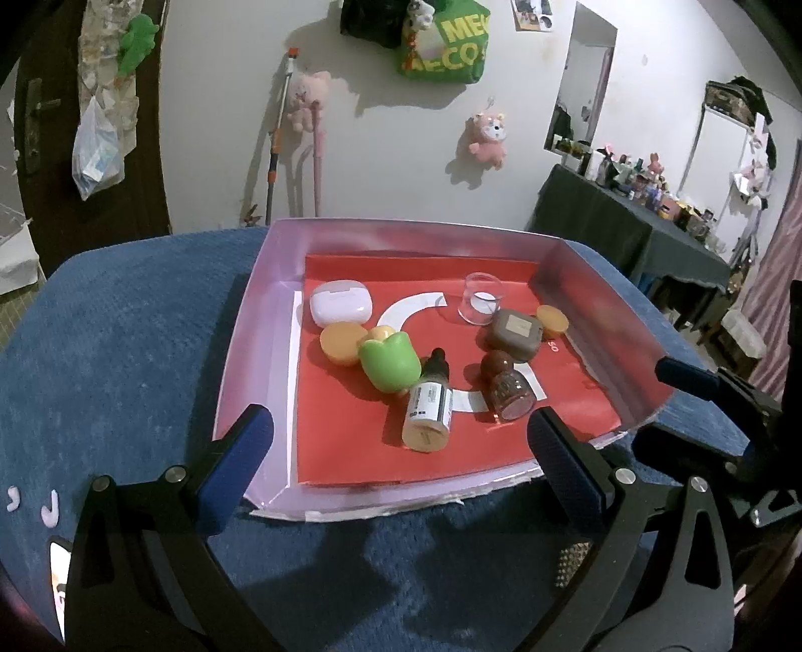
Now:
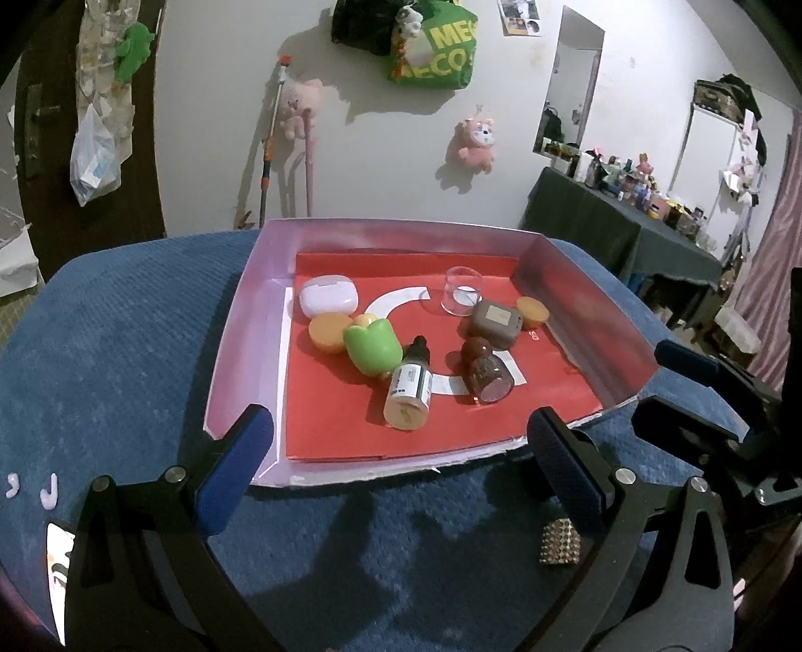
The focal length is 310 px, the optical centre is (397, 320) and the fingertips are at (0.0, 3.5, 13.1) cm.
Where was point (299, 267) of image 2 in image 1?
[309, 270]
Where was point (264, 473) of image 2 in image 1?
[274, 499]
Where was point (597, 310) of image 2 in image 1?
[615, 318]
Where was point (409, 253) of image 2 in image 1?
[425, 256]
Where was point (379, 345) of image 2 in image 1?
[396, 360]
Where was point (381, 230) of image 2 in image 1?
[395, 231]
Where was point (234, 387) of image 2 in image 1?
[240, 403]
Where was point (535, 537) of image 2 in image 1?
[551, 558]
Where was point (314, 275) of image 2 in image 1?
[324, 279]
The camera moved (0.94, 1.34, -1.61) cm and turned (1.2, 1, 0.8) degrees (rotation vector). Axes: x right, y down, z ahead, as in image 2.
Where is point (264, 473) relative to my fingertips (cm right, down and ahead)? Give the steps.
In image 1: (274, 499)
Lens distortion: too large to triangulate
Estimated depth ≈ 15.7 cm
Right of the camera ≈ -8.0 cm
Down from the camera ≈ 9.2 cm
Offset = (right, down, depth) - fingertips = (-8.0, 9.2, 15.7) - (0.0, 3.5, 13.1) = (-8.0, 5.7, 2.6) cm
Between the fingers? no
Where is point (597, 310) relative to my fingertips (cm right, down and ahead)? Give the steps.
In image 1: (615, 318)
Lens distortion: too large to triangulate
Estimated depth ≈ 26.2 cm
Right of the camera ≈ 19.8 cm
Down from the camera ≈ -0.9 cm
Offset = (right, down, depth) - fingertips = (19.8, -0.9, 26.2) - (0.0, 3.5, 13.1) = (19.8, -4.4, 13.1) cm
Between the fingers? no
